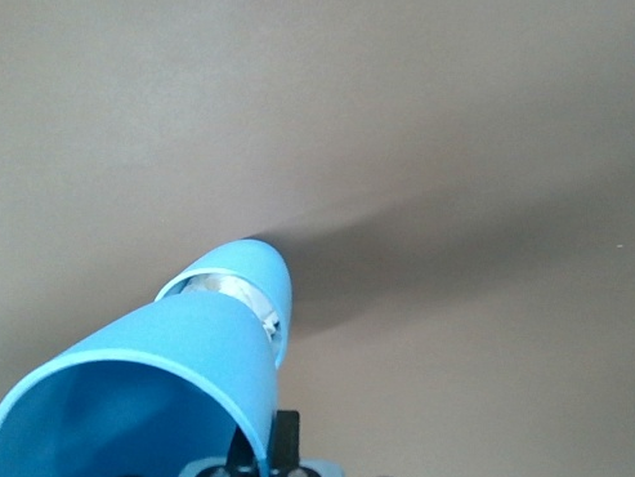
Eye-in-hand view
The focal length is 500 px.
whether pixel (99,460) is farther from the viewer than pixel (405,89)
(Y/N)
N

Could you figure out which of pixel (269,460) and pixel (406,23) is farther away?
pixel (406,23)

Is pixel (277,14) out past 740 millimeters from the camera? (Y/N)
N

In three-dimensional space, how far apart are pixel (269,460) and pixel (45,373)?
60 millimeters

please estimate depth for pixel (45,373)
120 millimeters

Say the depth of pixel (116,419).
177 millimeters

